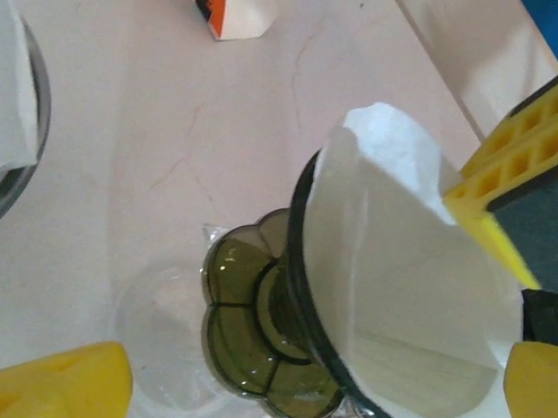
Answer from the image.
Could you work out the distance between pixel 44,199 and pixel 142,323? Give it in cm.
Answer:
9.5 cm
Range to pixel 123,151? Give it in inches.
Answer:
12.3 in
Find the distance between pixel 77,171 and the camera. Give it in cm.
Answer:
29.0 cm
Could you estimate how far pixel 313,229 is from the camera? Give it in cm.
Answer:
12.9 cm
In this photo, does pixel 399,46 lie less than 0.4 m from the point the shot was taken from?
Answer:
no
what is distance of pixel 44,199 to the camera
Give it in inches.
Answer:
10.8 in
